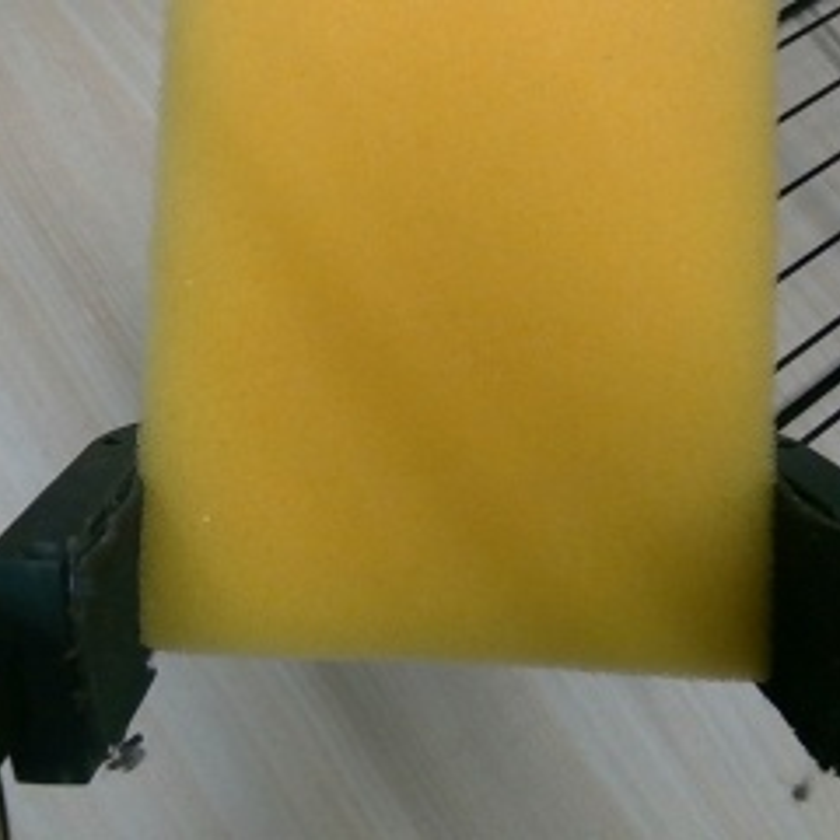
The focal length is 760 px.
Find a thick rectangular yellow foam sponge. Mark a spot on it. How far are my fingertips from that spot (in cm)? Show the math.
Where the fingertips would meet: pixel (433, 463), depth ≈ 11.2 cm
Thick rectangular yellow foam sponge: pixel (460, 393), depth ≈ 7.7 cm
Ahead = object depth − fingertip depth = 7.7 − 11.2 = -3.5 cm
Right of the fingertips ≈ 0.0 cm
Down from the fingertips ≈ -0.9 cm
Total distance = √(ahead² + right² + down²) = √((-3.5)² + 0.0² + (-0.9)²) = 3.6 cm
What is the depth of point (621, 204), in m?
0.077
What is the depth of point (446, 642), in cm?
7.7
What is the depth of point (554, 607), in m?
0.077
